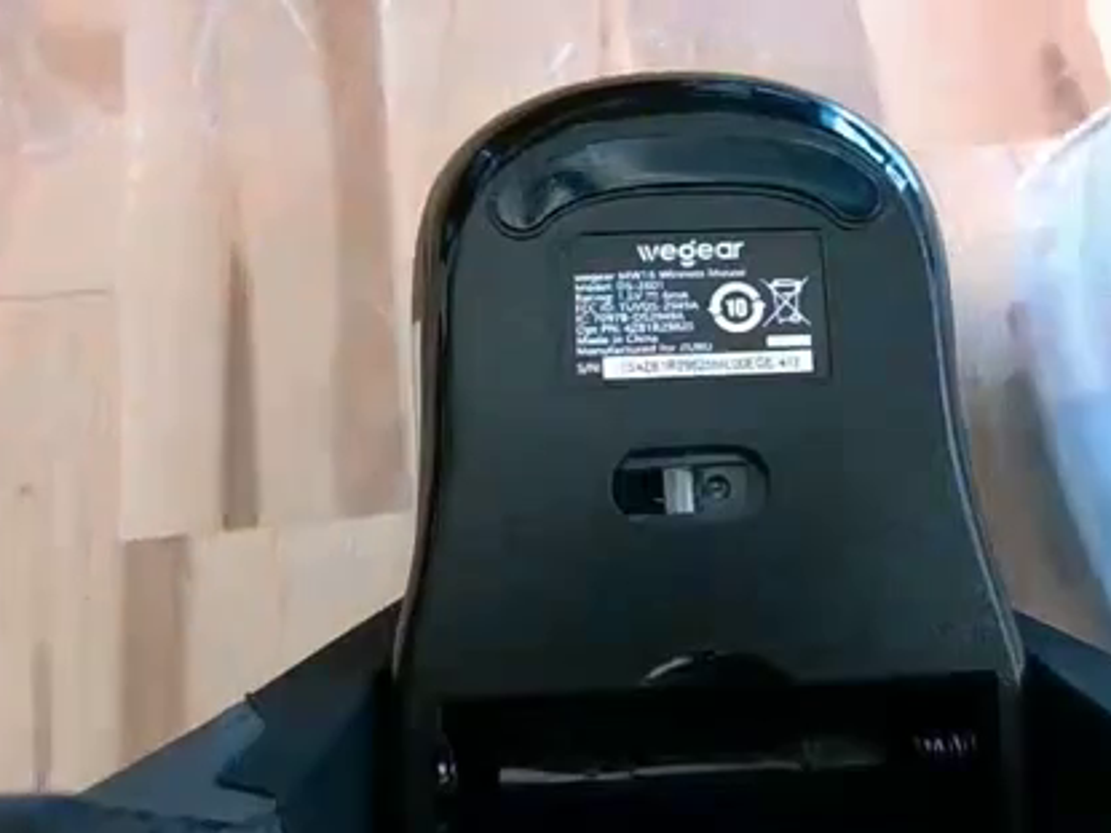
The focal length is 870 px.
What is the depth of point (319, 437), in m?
0.132
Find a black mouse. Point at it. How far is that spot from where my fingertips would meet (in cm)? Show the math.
Where the fingertips would meet: at (712, 631), depth ≈ 10.9 cm
Black mouse: at (710, 456), depth ≈ 8.0 cm
Forward = object depth − fingertip depth = 8.0 − 10.9 = -2.9 cm
Right of the fingertips ≈ -0.3 cm
Down from the fingertips ≈ -2.1 cm
Total distance = √(forward² + right² + down²) = √((-2.9)² + (-0.3)² + (-2.1)²) = 3.6 cm
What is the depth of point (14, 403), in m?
0.131
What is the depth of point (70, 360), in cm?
13.3
